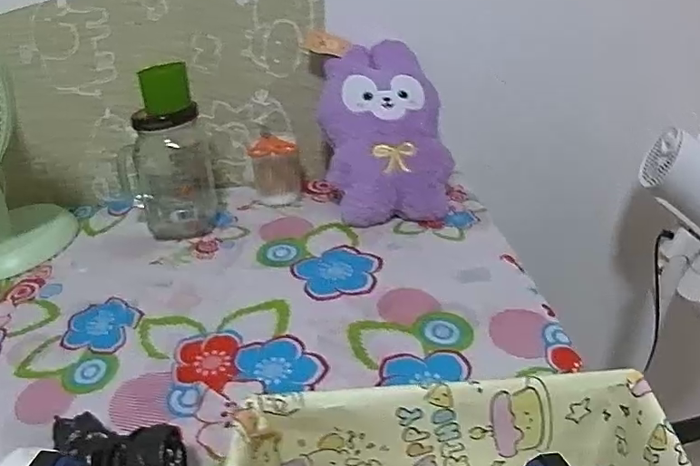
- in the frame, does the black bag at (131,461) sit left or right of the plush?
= left
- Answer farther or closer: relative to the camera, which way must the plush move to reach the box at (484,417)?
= closer
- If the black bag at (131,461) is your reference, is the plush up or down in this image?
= up
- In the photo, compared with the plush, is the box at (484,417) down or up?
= down
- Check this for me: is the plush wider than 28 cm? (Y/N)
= N.
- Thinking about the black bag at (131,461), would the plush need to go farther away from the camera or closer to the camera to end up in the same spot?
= closer
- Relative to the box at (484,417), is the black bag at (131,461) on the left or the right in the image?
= left
